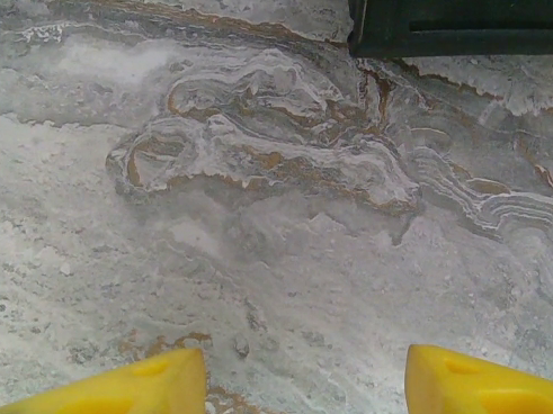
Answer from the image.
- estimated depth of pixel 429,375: 7.5 centimeters
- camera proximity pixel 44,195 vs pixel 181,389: pixel 181,389
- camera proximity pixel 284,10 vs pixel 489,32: pixel 489,32
